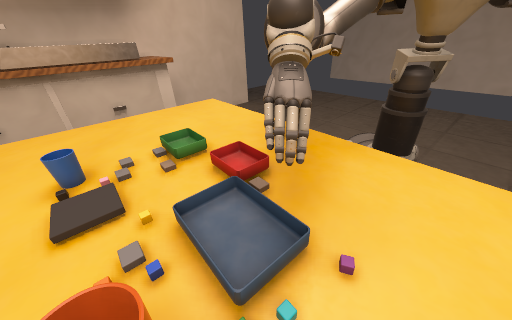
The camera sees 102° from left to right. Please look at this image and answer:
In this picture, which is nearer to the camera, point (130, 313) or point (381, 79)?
point (130, 313)

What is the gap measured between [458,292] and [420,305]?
58 millimetres

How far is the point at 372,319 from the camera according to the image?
240 mm

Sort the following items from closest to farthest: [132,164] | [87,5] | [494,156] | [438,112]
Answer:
1. [132,164]
2. [494,156]
3. [87,5]
4. [438,112]

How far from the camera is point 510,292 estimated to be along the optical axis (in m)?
0.26

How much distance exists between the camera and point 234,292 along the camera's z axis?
0.24 m

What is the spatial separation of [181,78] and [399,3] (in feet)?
10.04

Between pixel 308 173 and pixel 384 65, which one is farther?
pixel 384 65

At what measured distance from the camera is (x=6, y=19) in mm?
1955

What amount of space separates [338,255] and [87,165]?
673mm

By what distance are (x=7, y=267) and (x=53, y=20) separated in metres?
2.98

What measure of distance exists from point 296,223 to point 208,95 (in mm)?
3550

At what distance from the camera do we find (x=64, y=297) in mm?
277

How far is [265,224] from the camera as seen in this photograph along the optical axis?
0.36m

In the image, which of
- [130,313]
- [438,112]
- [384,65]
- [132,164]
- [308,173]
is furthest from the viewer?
[384,65]

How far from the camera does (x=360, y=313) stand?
24.6 centimetres

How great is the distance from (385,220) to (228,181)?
0.30m

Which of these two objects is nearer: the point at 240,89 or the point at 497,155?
the point at 497,155

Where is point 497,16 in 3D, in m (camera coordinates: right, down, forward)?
(4.067, -2.417, 3.486)

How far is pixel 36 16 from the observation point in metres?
2.06

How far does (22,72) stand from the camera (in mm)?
1644

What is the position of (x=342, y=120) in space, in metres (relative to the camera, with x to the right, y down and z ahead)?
(1.255, -0.573, 3.003)

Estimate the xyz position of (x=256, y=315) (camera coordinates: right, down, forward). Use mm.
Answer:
(1, 187, 249)
